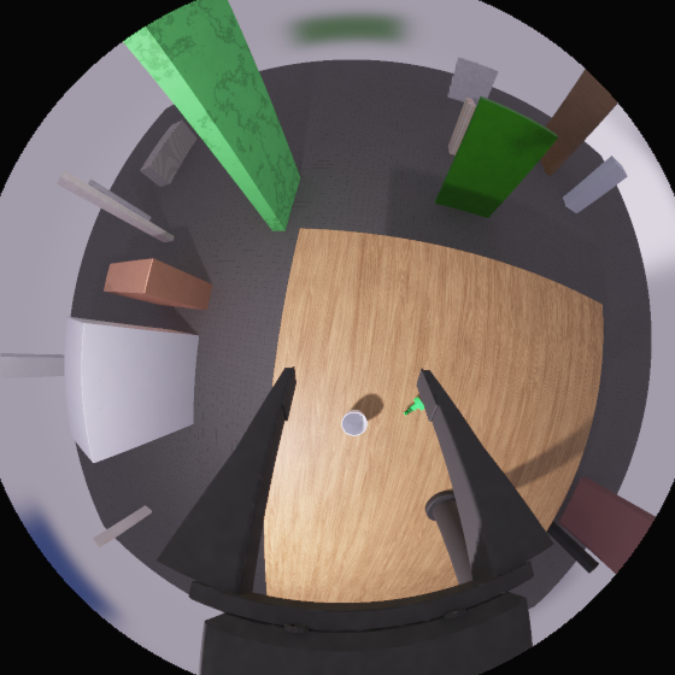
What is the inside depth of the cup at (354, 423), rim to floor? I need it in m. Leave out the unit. 0.041
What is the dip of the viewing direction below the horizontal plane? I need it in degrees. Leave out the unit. 84
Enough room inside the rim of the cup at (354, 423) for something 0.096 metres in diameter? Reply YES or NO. NO
